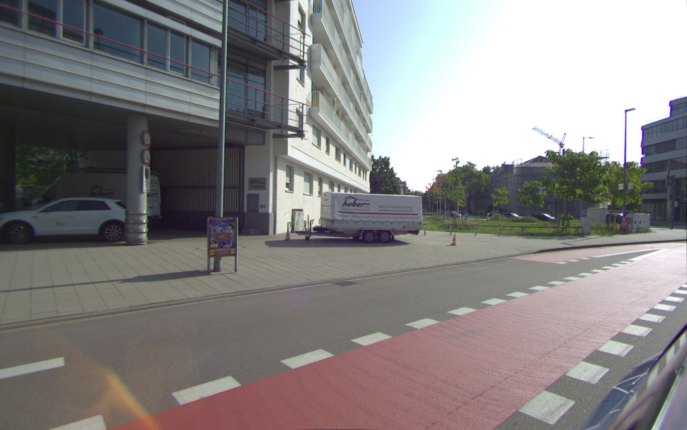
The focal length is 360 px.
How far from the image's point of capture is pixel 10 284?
258 inches

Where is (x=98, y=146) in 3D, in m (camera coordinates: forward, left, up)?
(19.10, 12.93, 3.34)

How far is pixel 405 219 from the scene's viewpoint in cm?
1554

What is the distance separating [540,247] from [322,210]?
9653 mm

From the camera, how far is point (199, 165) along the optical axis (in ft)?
60.6

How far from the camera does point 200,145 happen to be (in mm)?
18135

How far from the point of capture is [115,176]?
1610 centimetres

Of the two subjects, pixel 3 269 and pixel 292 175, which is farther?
pixel 292 175

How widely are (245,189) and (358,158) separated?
81.1 ft

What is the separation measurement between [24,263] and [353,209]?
10437mm

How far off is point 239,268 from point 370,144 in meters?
42.9

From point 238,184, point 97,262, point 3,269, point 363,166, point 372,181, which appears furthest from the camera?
point 372,181

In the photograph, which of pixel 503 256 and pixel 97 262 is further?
pixel 503 256

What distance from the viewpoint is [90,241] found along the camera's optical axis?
12.7 meters

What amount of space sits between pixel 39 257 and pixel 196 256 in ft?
12.3

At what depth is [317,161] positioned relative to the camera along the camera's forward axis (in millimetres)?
23259

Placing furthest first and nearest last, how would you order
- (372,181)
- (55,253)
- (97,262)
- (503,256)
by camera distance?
(372,181)
(503,256)
(55,253)
(97,262)

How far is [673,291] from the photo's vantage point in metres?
7.04

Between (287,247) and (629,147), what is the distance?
27112 millimetres

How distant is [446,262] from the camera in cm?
1097

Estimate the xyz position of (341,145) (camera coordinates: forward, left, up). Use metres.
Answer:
(31.95, -0.22, 5.65)

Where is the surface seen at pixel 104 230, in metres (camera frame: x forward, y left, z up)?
(12.50, 8.25, -0.68)
